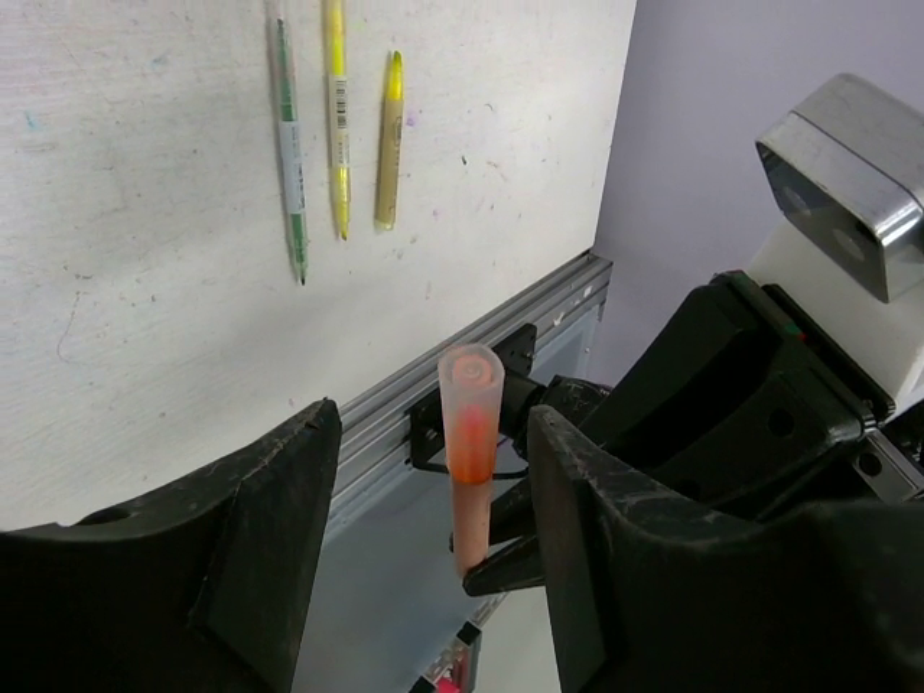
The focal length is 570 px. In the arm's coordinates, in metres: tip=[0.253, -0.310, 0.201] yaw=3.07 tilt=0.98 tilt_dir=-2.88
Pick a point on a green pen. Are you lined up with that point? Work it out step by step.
Green pen: pixel (283, 65)
Spot straight below the gripper: (85, 246)
Offset right in the picture ~ 0.111 m
Offset up in the picture ~ 0.056 m
Picture right, in the arm's axes = (cos(yaw), sin(yaw)) = (cos(3.07), sin(3.07)) = (-0.997, 0.072)
Picture up, in the arm's axes = (-sin(yaw), cos(yaw)) = (-0.072, -0.997)
Move = offset right * picture right + offset up * picture up = 0.111 * (-0.997, 0.072) + 0.056 * (-0.072, -0.997) = (-0.115, -0.048) m
New position = tip + move = (0.253, -0.310) + (-0.115, -0.048) = (0.138, -0.358) m
Length of the move = sqrt((-0.115)**2 + (-0.048)**2) = 0.125 m
Lined up (within 0.02 m)? 0.125 >= 0.02, so no
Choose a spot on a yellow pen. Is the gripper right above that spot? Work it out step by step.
Yellow pen: pixel (393, 114)
Spot straight below the gripper: (85, 246)
Offset right in the picture ~ 0.186 m
Offset up in the picture ~ 0.020 m
Picture right, in the arm's axes = (cos(yaw), sin(yaw)) = (cos(3.07), sin(3.07)) = (-0.997, 0.072)
Picture up, in the arm's axes = (-sin(yaw), cos(yaw)) = (-0.072, -0.997)
Move = offset right * picture right + offset up * picture up = 0.186 * (-0.997, 0.072) + 0.020 * (-0.072, -0.997) = (-0.187, -0.007) m
New position = tip + move = (0.253, -0.310) + (-0.187, -0.007) = (0.066, -0.317) m
Length of the move = sqrt((-0.187)**2 + (-0.007)**2) = 0.187 m
Lined up (within 0.02 m)? 0.187 >= 0.02, so no
